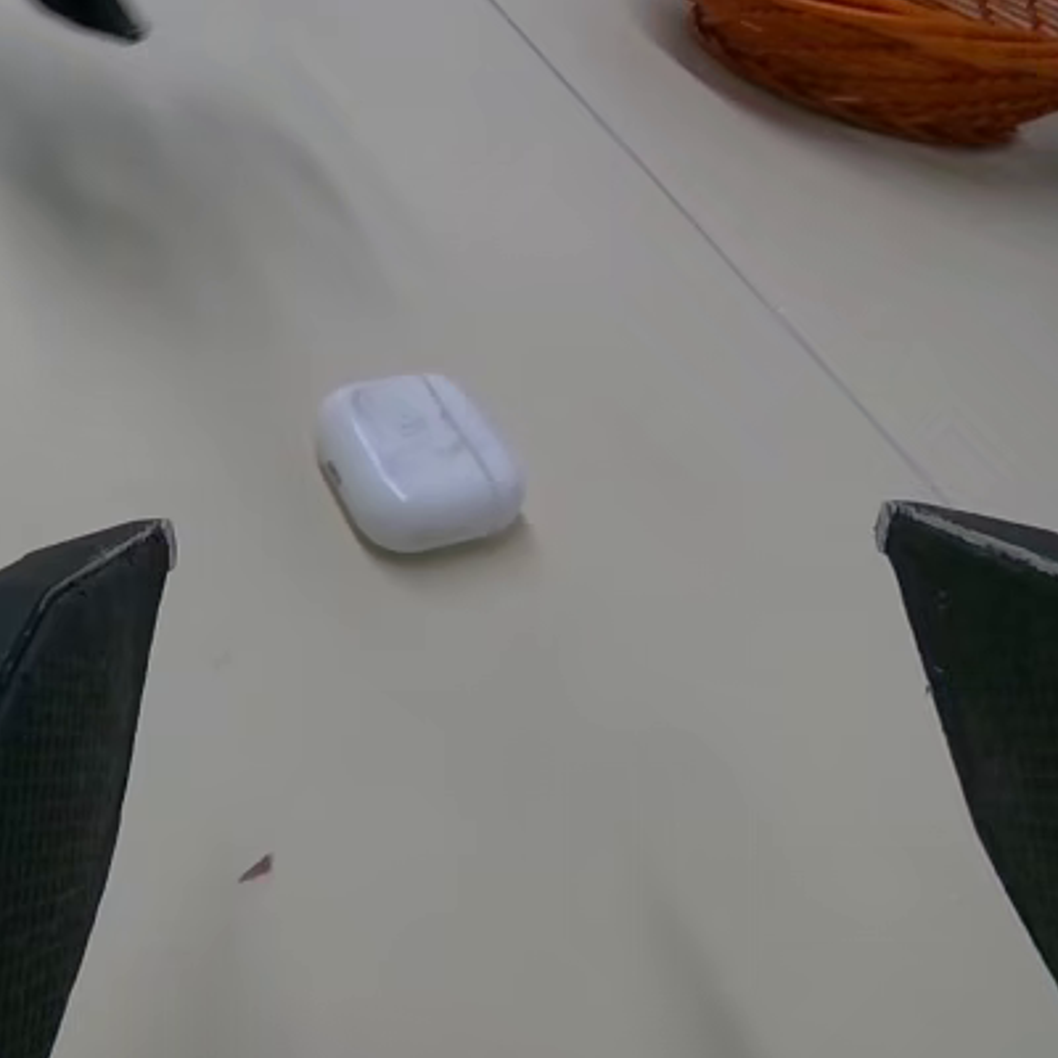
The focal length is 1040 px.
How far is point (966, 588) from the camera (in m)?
0.088
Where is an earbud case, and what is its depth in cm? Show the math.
Location: (424, 464)
Edge pixels: (329, 485), (503, 439)
Size in pixels = sqrt((503 - 329)^2 + (485 - 439)^2) = 180 px
True size ≈ 4.4 cm
Depth = focal length * true size / size in pixels = 1040 * 4.4 / 180 = 25.4 cm
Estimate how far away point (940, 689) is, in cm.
9.4
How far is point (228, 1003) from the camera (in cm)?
15.9
